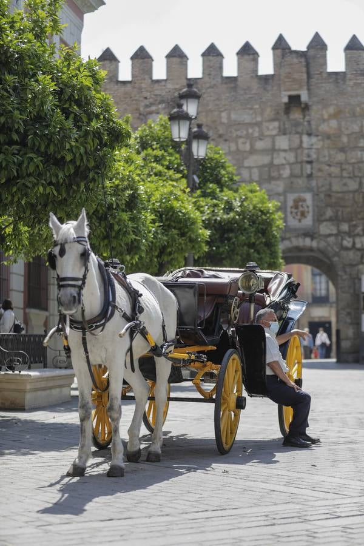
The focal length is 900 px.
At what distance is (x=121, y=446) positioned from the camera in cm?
673

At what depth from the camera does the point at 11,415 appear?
38.2 ft

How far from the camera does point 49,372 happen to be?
12.9 m

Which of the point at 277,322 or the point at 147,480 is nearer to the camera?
the point at 147,480

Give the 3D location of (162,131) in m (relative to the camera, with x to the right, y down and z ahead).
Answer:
(-0.55, -3.94, 25.20)

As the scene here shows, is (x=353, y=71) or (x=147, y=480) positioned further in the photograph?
(x=353, y=71)

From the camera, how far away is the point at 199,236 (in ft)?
62.2

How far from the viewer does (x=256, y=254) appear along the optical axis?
25000mm

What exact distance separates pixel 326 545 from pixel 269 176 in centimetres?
2947

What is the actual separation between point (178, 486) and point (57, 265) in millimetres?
1764

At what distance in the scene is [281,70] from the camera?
33.4m

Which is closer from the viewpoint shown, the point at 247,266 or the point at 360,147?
the point at 247,266

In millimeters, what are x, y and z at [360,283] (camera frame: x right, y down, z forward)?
(6587, 369, 33281)

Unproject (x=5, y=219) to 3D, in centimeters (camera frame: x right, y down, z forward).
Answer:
(-251, -76, 1282)

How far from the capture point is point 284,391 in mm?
8727

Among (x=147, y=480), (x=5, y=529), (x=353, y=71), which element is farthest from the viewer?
(x=353, y=71)

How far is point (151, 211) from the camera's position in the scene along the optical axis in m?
18.3

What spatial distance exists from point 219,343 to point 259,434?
1433 mm

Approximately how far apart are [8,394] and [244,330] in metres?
5.00

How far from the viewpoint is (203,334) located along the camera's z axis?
8836mm

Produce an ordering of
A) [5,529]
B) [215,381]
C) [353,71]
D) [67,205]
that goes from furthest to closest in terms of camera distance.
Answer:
[353,71], [67,205], [215,381], [5,529]

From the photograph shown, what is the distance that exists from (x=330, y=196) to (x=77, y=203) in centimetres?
2401

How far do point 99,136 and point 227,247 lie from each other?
14410 millimetres
